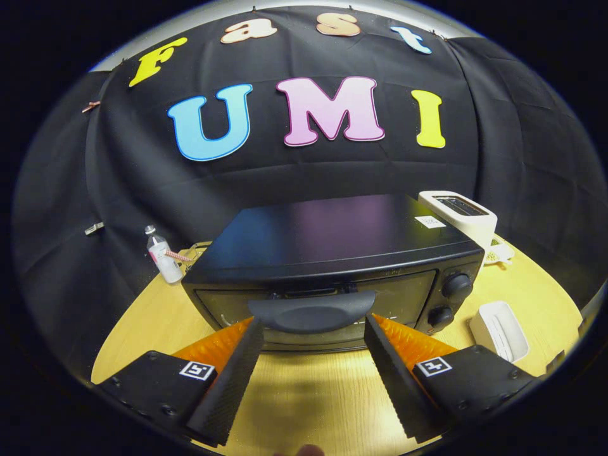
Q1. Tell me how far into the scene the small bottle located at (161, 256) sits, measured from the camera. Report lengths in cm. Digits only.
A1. 46.0

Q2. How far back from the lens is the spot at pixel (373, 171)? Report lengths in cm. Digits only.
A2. 71.3

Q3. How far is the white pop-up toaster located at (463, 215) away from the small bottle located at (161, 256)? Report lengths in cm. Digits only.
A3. 72.3

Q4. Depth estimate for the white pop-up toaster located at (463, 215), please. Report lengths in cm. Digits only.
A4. 32.3

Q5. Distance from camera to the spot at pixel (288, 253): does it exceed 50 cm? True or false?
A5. false

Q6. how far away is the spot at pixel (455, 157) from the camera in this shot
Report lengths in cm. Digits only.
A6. 70.5

